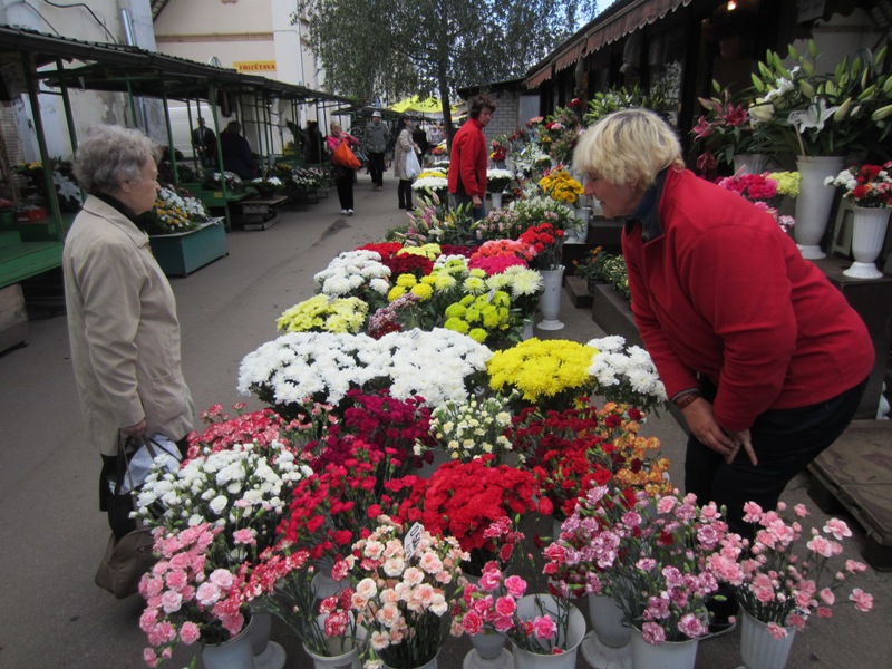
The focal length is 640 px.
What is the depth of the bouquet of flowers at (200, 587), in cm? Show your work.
Endpoints: (203, 522), (203, 647)
Real span ≈ 32.7 cm
Span in the image = 647 − 522 = 125 px
Distance = focal length × real span ÷ span in the image = 640 × 32.7 ÷ 125 = 167.4 cm
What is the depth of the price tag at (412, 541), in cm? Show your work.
Endpoints: (419, 523), (405, 559)
Real span ≈ 10.7 cm
Span in the image = √((419 − 405)² + (559 − 523)²) = 39 px
Distance = focal length × real span ÷ span in the image = 640 × 10.7 ÷ 39 = 175.6 cm
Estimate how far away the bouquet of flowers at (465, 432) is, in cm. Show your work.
Endpoints: (429, 424), (512, 424)
Real span ≈ 31.1 cm
Span in the image = 512 − 429 = 83 px
Distance = focal length × real span ÷ span in the image = 640 × 31.1 ÷ 83 = 239.8 cm
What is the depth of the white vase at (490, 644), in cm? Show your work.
Endpoints: (470, 641), (506, 641)
Real span ≈ 10.4 cm
Span in the image = 506 − 470 = 36 px
Distance = focal length × real span ÷ span in the image = 640 × 10.4 ÷ 36 = 184.9 cm
